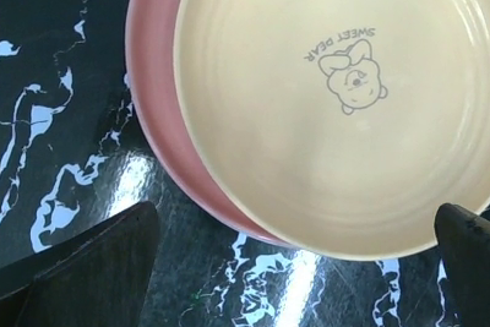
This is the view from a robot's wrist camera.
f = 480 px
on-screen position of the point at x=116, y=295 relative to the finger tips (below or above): below
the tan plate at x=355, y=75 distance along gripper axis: 13 cm
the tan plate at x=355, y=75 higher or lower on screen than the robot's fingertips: higher
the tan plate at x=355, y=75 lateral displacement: right by 3 cm
